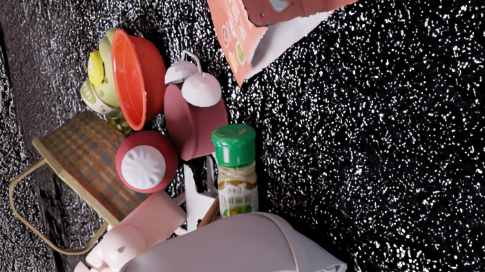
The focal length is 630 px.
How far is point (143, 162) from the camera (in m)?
0.695
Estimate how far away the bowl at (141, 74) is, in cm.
82.4
